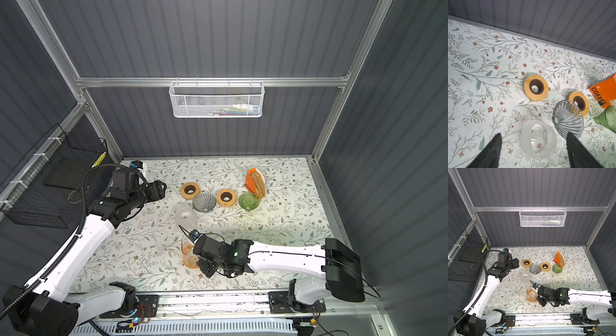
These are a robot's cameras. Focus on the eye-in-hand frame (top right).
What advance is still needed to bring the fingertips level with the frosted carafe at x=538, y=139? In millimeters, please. 146 millimeters
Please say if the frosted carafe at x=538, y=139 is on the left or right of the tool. right
